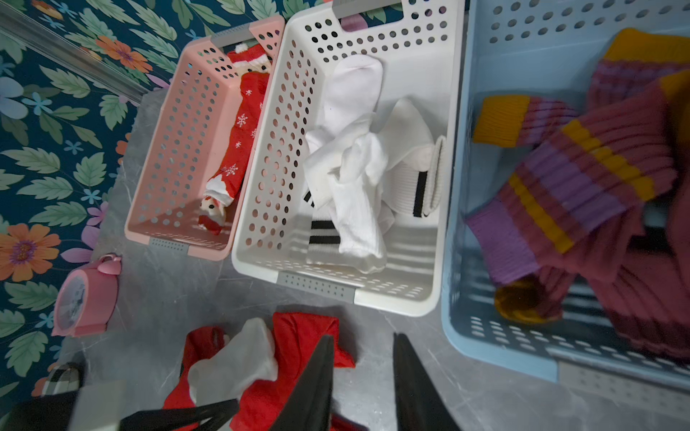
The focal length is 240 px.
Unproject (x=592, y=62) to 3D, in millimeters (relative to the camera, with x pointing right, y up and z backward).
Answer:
(233, 136, -238)

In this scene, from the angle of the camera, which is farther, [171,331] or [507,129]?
[171,331]

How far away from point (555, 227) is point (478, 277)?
3.25 inches

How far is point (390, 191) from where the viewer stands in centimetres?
26.5

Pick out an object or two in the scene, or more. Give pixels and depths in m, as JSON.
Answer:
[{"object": "blue basket", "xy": [485, 336], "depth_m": 0.167}]

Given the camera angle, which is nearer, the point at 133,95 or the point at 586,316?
the point at 586,316

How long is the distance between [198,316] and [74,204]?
0.452 m

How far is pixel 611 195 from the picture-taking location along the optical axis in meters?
0.156

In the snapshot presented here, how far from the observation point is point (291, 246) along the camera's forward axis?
32.3cm

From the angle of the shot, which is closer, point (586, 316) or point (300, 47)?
point (586, 316)

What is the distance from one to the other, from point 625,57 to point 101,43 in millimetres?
813

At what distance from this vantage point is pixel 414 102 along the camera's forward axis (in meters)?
0.298

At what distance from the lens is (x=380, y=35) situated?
0.299 m

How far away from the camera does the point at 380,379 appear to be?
25.2cm

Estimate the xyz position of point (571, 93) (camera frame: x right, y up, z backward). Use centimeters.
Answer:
(21.3, 10.8, -23.9)

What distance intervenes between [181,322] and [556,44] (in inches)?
23.41

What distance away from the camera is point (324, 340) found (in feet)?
0.287

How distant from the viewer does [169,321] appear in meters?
0.387
